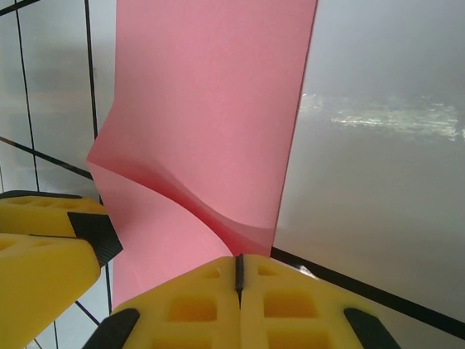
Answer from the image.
the salmon-pink paper sheet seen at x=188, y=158 left or right of hand:
Left
remaining fingertip advance to the salmon-pink paper sheet:
4.2 centimetres
wrist cam up-down from the gripper axis to the salmon-pink paper sheet:
1.6 centimetres up
